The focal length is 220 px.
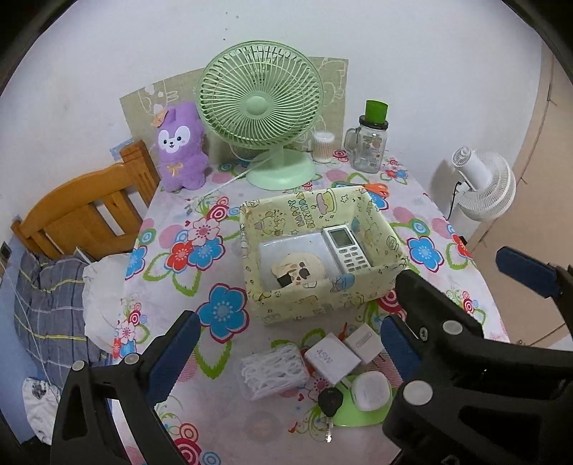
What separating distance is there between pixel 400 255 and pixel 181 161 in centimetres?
48.6

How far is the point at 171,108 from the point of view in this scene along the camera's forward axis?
1.316 ft

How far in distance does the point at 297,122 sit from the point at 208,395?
1.437 feet

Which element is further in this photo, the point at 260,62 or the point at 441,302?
the point at 260,62

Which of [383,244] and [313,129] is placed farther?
[313,129]

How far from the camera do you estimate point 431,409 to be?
3.3cm

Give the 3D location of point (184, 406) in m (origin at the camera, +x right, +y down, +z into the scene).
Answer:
(-0.144, 0.216, 0.220)

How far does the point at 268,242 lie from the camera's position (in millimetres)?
370

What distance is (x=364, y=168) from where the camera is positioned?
507 mm

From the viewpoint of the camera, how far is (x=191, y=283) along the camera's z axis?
34.1 cm

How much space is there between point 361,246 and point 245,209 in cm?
19.4

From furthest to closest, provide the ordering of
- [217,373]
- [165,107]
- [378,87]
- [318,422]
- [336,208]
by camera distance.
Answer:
[378,87]
[165,107]
[336,208]
[217,373]
[318,422]

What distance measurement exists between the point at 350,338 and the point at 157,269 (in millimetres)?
349

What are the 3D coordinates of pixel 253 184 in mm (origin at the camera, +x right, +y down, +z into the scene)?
(-83, -153, 496)

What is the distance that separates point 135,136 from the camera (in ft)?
1.432

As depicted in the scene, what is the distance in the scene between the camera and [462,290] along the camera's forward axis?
0.306 meters

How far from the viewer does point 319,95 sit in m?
0.298

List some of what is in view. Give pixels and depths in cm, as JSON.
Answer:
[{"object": "black car key", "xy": [331, 402], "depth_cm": 21.7}]
